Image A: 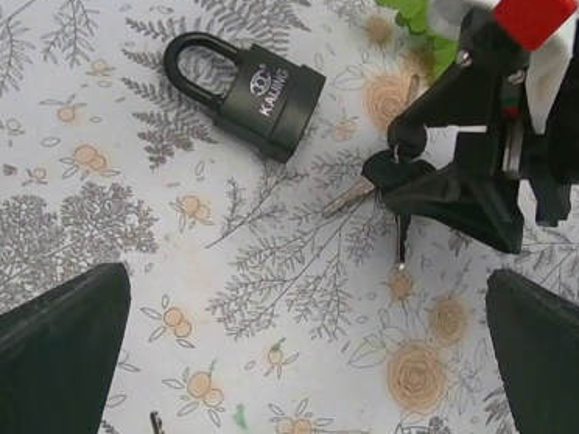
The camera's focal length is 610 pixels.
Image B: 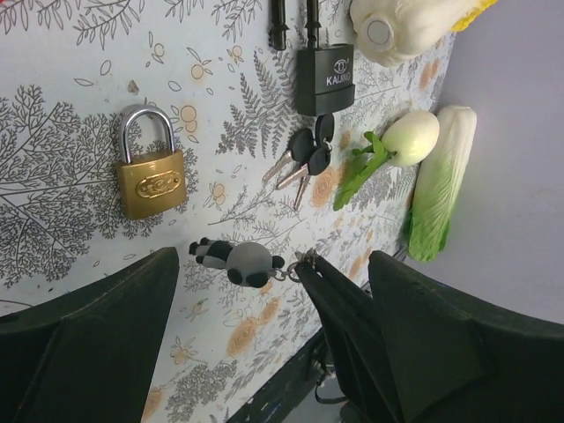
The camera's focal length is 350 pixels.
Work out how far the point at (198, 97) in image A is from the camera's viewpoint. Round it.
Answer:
13 inches
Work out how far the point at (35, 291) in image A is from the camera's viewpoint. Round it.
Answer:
12 inches
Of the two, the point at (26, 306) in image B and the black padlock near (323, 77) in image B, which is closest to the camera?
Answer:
The point at (26, 306) in image B
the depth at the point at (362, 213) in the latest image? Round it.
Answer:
19 inches
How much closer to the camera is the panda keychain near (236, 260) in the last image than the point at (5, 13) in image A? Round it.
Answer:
6 inches
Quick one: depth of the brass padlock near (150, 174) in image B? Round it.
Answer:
7 inches
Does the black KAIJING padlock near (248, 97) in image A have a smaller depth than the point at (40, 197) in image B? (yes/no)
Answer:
No
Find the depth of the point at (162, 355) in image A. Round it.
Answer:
12 inches
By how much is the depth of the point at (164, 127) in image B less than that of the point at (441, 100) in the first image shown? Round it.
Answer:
6 inches
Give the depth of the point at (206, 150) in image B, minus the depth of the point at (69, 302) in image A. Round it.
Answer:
4 inches
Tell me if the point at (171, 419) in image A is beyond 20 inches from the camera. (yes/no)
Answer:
No
